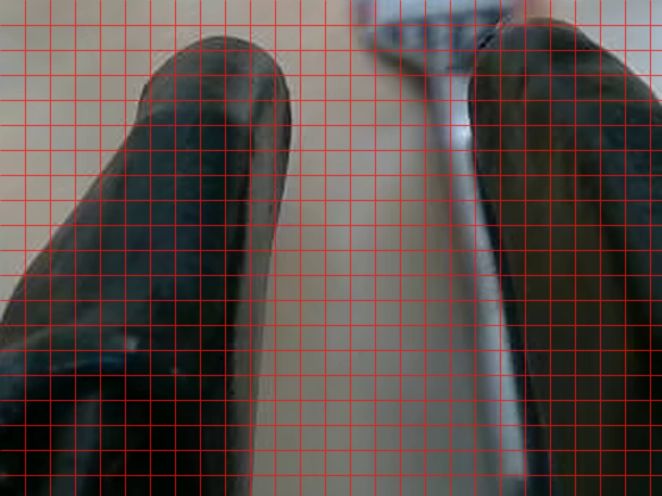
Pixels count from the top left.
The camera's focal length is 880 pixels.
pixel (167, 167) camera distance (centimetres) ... 7
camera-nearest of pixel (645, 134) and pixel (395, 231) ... pixel (645, 134)
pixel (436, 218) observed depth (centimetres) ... 11
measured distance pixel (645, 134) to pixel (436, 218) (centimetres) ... 4
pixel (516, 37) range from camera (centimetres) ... 10
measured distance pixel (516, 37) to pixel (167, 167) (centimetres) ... 5
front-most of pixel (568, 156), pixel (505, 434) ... pixel (568, 156)
